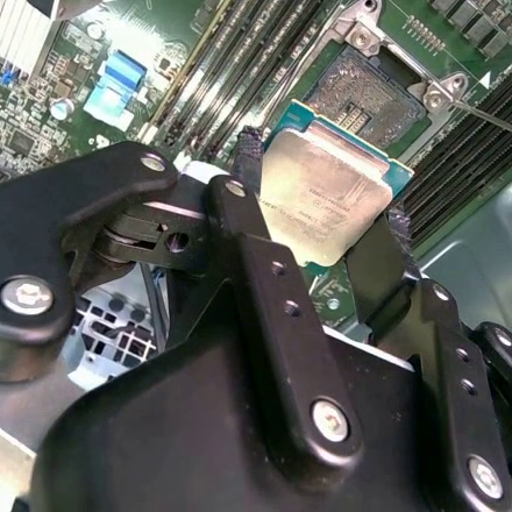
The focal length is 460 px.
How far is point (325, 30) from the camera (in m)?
0.20
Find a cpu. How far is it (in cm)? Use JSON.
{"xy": [329, 180], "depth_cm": 14.1}
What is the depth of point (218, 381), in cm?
6.7
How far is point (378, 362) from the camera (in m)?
0.09
